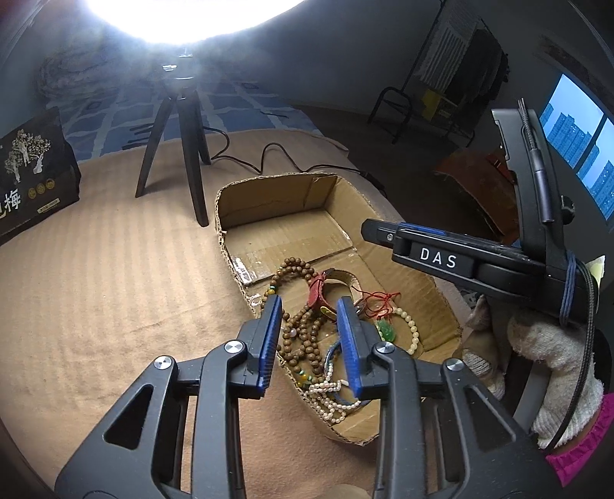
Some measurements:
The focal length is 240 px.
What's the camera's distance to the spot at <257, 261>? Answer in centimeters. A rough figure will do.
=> 25 cm
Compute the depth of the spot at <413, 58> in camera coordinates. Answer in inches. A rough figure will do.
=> 58 in
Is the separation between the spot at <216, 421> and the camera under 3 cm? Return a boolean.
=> false
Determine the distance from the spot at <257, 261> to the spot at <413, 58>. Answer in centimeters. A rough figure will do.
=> 228 cm
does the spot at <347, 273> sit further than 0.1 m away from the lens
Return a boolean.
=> true
